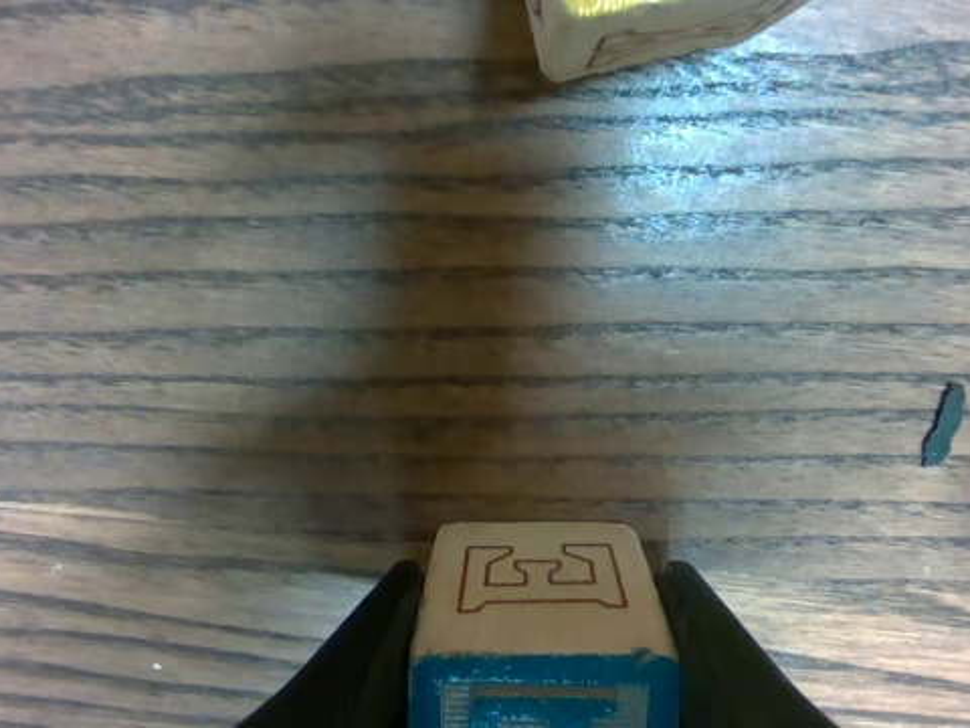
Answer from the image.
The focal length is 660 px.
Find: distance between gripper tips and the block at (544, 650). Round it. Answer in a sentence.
The gap is 1in.
